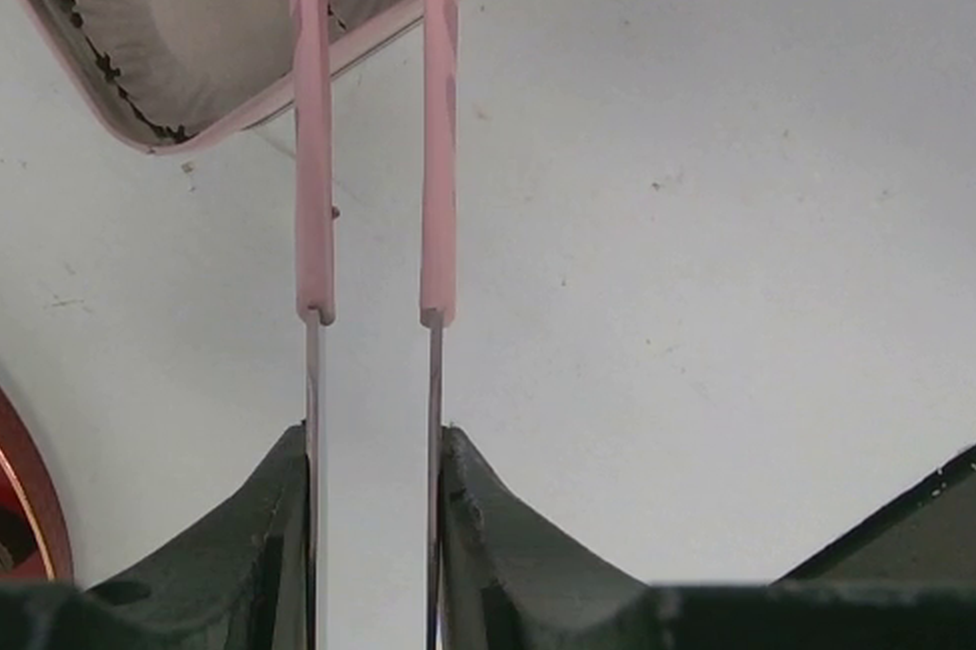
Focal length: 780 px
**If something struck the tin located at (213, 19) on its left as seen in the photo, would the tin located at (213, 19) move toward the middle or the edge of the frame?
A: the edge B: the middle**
B

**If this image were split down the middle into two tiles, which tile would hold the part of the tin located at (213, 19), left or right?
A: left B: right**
A

